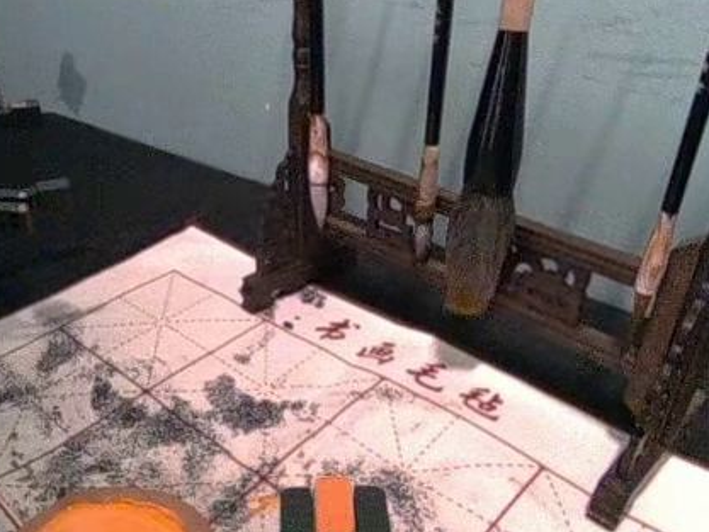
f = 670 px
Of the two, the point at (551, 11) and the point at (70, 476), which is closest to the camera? the point at (70, 476)
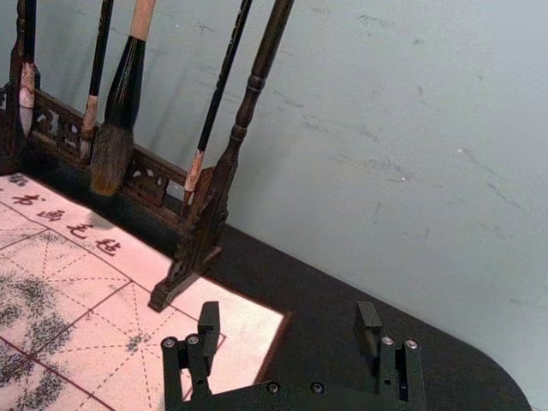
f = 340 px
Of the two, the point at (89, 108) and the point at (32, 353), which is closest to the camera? the point at (32, 353)
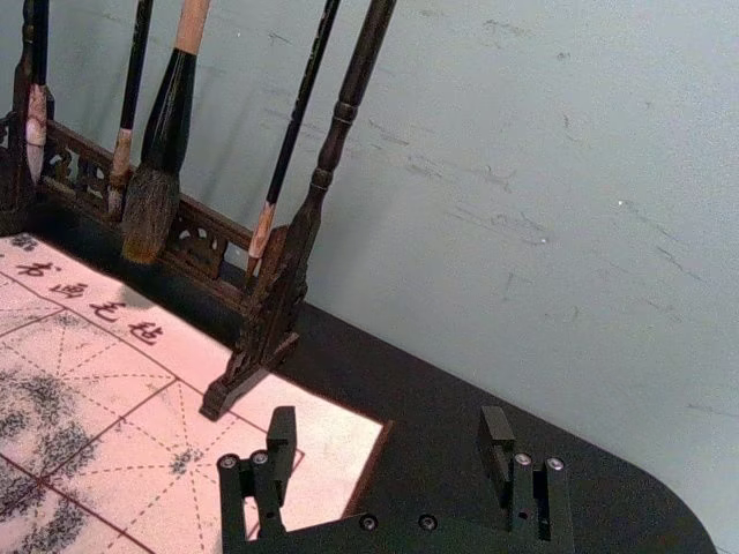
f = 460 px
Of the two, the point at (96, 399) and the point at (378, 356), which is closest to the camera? the point at (96, 399)
